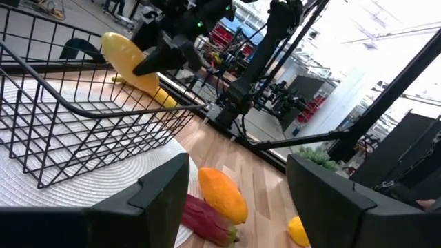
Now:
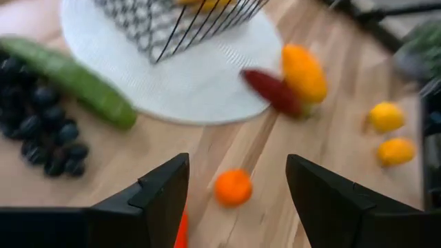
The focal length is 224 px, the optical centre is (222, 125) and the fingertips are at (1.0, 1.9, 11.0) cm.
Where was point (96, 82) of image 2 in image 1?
out of view
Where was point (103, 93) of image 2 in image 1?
out of view
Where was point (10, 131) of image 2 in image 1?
out of view
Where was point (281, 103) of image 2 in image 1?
[206, 227]
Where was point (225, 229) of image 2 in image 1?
out of view
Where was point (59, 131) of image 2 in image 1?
out of view
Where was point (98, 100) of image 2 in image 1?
out of view
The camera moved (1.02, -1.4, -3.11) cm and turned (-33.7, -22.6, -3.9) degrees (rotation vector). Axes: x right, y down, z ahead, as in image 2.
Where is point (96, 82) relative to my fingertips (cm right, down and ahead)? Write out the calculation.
In image 1: out of view, so can't triangulate
Estimated depth ≈ 24.3 cm
Right of the camera = (x - centre x) · depth / focal length = (96 - 222) · 24.3 / 224 = -13.7 cm
Down from the camera = (y - centre y) · depth / focal length = (82 - 125) · 24.3 / 224 = -4.7 cm
Offset = (right, down, depth) - fingertips = (-13.7, -4.7, 24.3) - (1.0, 1.9, 11.0) = (-14.7, -6.6, 13.3) cm
Between the fingers? no
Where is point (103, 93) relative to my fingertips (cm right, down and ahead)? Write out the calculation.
In image 1: out of view, so can't triangulate
Estimated depth ≈ 24.0 cm
Right of the camera ≈ -12.9 cm
Down from the camera ≈ -3.5 cm
Offset = (right, down, depth) - fingertips = (-12.9, -3.5, 24.0) - (1.0, 1.9, 11.0) = (-13.9, -5.4, 13.0) cm
Between the fingers? no
